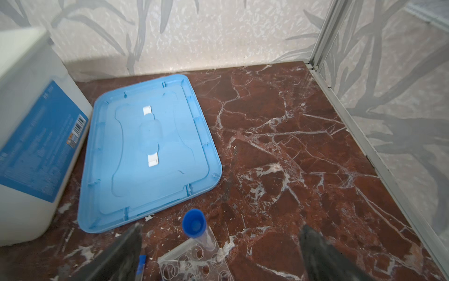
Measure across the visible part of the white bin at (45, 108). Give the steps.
Actual size ~ 31.3 cm
Opposite edges: (46, 30), (46, 230)
Size in pixels = 230 - 30 = 200 px
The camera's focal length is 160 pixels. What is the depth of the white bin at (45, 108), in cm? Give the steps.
Distance = focal length * actual size / size in pixels = 160 * 31.3 / 200 = 25.0 cm
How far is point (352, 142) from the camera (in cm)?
32.2
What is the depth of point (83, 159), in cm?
33.3
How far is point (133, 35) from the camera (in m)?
0.449
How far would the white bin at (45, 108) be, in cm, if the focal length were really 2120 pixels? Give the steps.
Distance = focal length * actual size / size in pixels = 2120 * 31.3 / 200 = 331.8 cm
